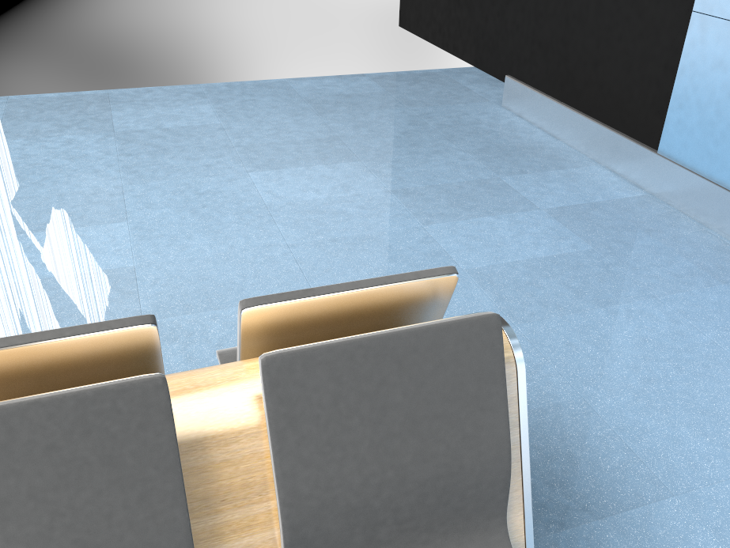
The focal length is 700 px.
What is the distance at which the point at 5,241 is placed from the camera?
2134 mm

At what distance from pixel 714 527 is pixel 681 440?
1.20 feet

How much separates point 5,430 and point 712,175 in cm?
370

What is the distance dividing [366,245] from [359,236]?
0.36 ft

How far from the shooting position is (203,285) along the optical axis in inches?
125

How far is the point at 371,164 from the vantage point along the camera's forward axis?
4501 millimetres

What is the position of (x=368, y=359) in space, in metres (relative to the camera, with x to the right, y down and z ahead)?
(0.01, 0.16, 1.33)

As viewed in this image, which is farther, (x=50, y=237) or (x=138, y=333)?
(x=50, y=237)

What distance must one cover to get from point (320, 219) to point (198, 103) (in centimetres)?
229

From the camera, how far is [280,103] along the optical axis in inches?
220

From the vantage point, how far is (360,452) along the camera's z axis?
1343 mm

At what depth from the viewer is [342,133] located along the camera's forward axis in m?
5.01

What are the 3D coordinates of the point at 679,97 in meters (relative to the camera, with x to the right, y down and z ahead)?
(1.77, -0.99, 3.92)

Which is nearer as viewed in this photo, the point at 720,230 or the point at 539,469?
the point at 539,469

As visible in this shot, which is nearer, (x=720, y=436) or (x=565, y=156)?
(x=720, y=436)

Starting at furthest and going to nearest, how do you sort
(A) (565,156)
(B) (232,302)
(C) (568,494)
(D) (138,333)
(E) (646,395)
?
1. (A) (565,156)
2. (B) (232,302)
3. (E) (646,395)
4. (C) (568,494)
5. (D) (138,333)

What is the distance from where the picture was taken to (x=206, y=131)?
4.97 metres

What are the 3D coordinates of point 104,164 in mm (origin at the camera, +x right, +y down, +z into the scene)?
(-1620, -677, 4384)

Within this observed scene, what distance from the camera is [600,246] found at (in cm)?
360

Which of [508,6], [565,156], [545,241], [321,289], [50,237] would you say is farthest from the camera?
[508,6]

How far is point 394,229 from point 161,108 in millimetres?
2603

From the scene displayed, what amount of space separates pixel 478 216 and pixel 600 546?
218 centimetres

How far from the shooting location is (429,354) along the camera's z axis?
1365 mm
